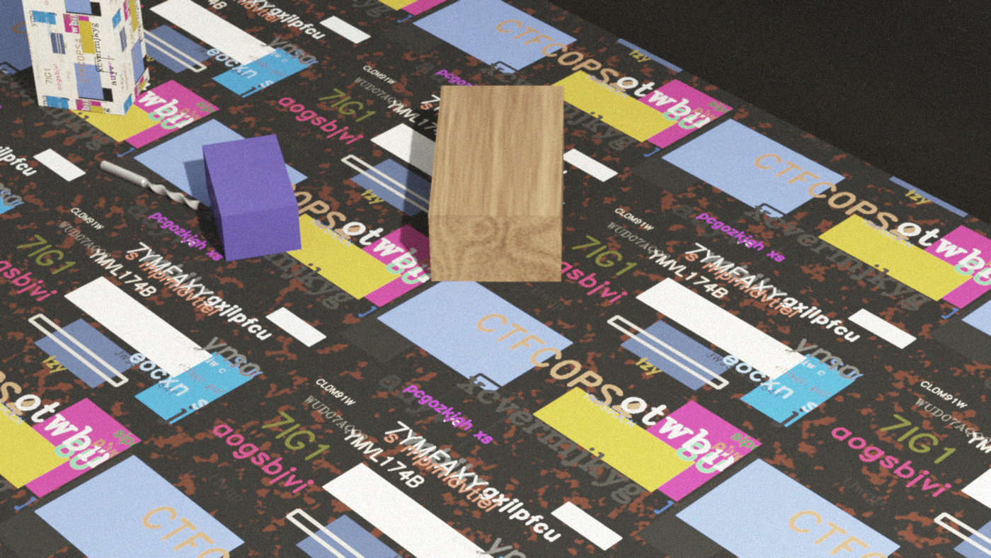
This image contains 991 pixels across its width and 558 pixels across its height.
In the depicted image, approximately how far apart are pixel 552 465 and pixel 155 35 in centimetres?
41.6

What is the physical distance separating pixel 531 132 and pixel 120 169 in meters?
0.207

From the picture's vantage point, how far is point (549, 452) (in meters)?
1.011

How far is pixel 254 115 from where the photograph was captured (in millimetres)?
1230

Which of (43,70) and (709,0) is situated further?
(709,0)

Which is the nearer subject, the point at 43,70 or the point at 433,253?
the point at 433,253

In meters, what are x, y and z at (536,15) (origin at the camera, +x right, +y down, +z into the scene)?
(0.022, -0.143, 1.305)

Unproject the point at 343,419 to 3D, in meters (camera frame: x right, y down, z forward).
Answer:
(-0.065, 0.060, 1.032)

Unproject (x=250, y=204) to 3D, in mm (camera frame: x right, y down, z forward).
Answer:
(-114, -35, 1120)

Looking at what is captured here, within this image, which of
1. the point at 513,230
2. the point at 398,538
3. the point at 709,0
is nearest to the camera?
the point at 398,538

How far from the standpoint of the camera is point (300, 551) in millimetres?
965

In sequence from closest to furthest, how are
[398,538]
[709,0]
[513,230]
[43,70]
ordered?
[398,538]
[513,230]
[43,70]
[709,0]

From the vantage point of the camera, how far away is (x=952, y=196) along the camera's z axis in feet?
4.058

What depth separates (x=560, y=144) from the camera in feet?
3.720

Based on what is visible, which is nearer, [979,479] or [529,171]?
[979,479]

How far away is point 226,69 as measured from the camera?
4.156 feet

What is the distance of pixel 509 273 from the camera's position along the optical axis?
1.107 m

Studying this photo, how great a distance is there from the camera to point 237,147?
115.9 cm

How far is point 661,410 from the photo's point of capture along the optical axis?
3.386ft

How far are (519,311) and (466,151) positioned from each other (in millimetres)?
88

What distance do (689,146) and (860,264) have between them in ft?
0.410

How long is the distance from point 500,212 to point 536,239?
2.2 cm

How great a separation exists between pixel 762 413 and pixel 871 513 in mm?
75
